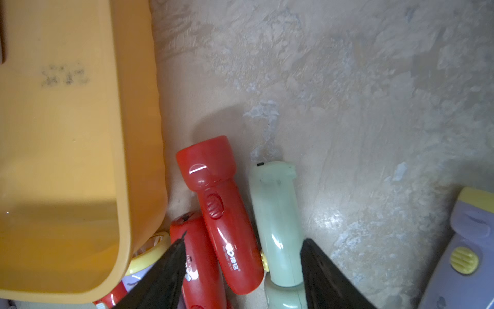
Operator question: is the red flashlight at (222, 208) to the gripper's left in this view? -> yes
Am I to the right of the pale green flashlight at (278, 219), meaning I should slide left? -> no
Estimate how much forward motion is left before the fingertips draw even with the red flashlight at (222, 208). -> 1.6 inches
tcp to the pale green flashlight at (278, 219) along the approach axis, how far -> 1.4 inches
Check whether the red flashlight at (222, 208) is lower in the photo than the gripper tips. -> no
